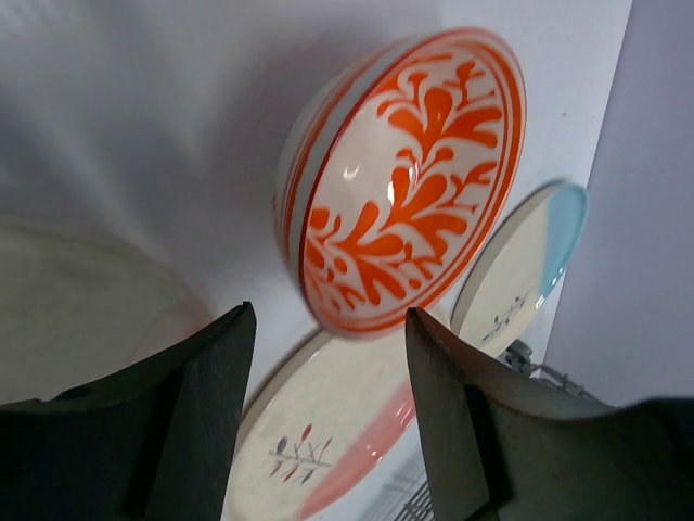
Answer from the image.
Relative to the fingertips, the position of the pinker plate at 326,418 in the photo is lower.
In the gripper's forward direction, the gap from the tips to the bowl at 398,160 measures 7.7 cm.
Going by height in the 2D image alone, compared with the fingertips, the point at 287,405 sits lower.
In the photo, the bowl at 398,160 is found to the right of the gripper.
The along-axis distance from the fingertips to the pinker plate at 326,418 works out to 2.2 cm.
